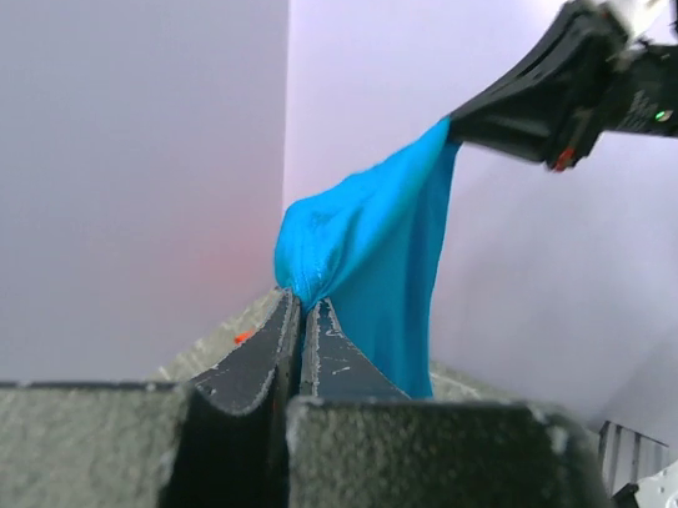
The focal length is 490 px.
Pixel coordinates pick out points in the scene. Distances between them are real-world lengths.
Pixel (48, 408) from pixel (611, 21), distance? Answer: 0.369m.
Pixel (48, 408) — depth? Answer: 0.033m.
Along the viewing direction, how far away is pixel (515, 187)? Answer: 0.786m.
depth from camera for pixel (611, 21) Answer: 0.306m.
